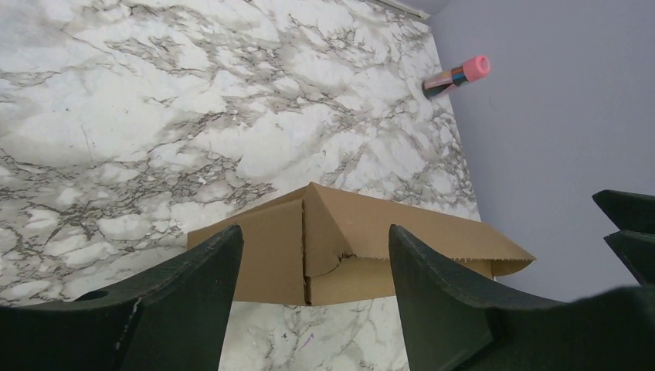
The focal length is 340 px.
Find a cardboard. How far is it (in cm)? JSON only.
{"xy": [314, 260], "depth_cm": 18.6}
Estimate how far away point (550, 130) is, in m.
0.696
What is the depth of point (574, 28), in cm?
64.3
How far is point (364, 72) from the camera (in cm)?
58.3
